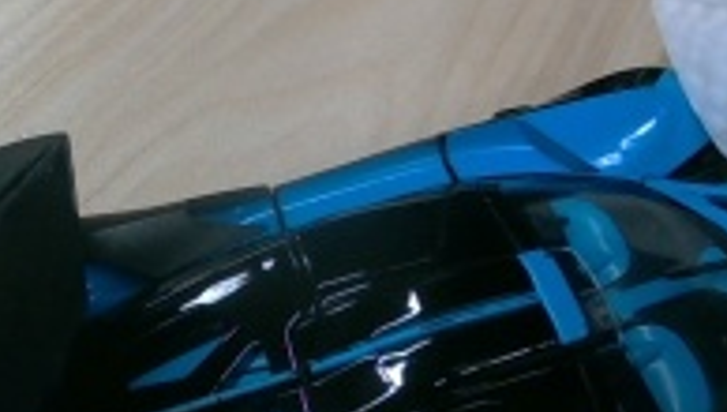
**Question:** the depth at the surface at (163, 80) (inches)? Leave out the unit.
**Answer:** 5.7

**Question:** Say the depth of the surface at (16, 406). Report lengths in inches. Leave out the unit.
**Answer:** 2.8

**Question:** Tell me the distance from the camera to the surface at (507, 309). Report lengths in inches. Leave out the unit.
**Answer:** 3.5

